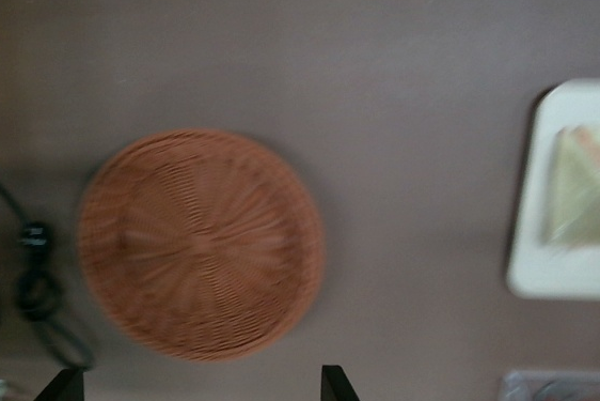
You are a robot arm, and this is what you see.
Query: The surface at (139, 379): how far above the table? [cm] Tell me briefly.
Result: Its height is 0.0 cm.
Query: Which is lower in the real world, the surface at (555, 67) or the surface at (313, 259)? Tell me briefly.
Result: The surface at (555, 67) is lower.
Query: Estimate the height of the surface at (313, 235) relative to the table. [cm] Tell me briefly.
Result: Its height is 5.0 cm.
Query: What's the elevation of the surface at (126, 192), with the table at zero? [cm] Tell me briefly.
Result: Its height is 1.8 cm.
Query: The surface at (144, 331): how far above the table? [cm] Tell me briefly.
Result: It's 4.4 cm up.
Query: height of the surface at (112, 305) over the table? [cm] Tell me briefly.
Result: It's 4.6 cm up.
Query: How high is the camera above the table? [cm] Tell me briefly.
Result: The camera is at 51.3 cm.
